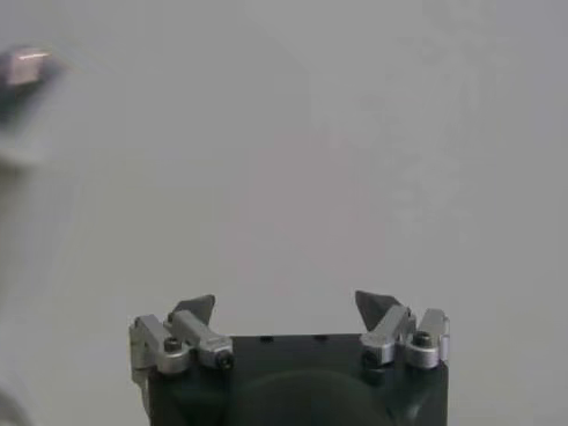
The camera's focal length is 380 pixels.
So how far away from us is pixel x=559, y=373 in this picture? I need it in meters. Approximately 0.339 meters
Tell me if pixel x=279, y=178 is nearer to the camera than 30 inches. Yes
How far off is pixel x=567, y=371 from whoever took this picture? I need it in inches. Approximately 13.3 inches
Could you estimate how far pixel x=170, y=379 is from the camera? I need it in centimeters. Approximately 13.9 centimeters
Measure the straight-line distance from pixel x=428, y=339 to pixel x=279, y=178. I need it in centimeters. Approximately 30.0 centimeters
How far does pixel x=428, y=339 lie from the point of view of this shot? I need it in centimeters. Approximately 15.1 centimeters
